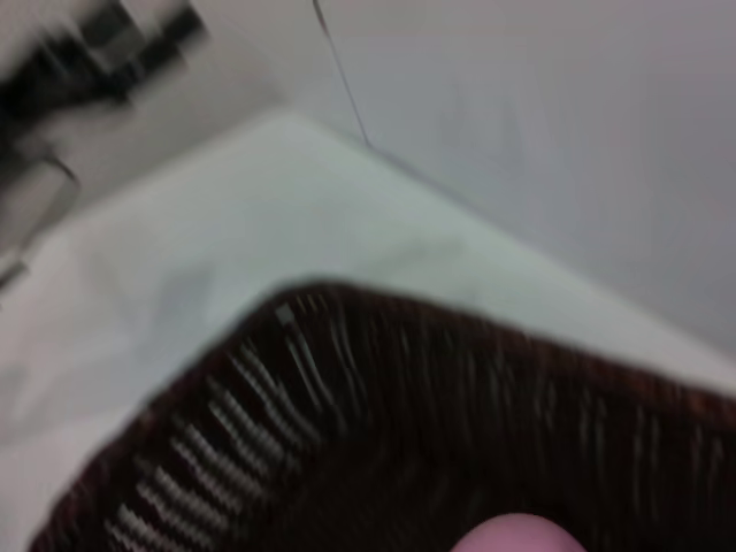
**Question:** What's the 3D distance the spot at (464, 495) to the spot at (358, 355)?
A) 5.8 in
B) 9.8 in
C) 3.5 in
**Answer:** C

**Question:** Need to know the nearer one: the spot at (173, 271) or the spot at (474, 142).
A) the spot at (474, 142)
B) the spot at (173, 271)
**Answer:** A

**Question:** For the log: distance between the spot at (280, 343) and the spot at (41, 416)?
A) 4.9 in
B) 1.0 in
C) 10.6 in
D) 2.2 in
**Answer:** C

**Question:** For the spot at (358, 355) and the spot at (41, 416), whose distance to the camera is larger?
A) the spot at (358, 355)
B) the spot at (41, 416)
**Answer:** B

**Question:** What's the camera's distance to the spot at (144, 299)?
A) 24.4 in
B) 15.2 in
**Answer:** A

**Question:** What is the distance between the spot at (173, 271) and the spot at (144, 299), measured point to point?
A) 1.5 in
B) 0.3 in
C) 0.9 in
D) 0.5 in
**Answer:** A

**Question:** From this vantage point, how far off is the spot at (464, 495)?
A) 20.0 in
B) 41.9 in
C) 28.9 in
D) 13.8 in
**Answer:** D

